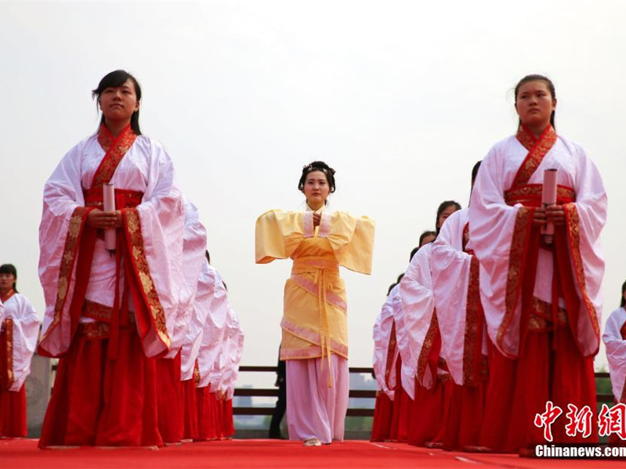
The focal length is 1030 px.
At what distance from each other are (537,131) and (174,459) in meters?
2.95

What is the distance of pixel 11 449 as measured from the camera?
589 centimetres

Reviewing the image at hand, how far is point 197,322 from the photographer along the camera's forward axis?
35.1 feet

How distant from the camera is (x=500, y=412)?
5.93 meters

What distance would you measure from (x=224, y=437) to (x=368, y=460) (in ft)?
32.5

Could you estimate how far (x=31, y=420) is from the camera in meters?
17.6

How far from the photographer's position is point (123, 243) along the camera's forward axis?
6.07 meters

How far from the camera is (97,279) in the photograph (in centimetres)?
605

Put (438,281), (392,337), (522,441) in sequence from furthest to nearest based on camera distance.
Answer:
(392,337) > (438,281) > (522,441)

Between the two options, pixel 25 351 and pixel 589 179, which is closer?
pixel 589 179

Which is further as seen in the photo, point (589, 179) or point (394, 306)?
point (394, 306)

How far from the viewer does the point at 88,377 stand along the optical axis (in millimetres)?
5987

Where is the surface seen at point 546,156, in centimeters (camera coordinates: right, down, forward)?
(135, -45, 594)

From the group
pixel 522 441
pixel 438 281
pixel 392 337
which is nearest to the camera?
pixel 522 441

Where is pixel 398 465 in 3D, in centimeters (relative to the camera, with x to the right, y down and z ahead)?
(35, 94, 419)

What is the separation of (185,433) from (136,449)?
4.42m

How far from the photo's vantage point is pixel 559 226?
576 cm

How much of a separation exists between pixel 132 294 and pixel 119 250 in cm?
29

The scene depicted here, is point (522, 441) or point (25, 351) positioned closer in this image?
point (522, 441)

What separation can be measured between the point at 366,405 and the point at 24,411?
25.5 feet

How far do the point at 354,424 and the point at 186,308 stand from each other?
1236cm

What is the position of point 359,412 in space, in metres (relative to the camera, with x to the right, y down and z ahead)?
(0.84, 3.25, 18.74)

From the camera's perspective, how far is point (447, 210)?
8.92 meters
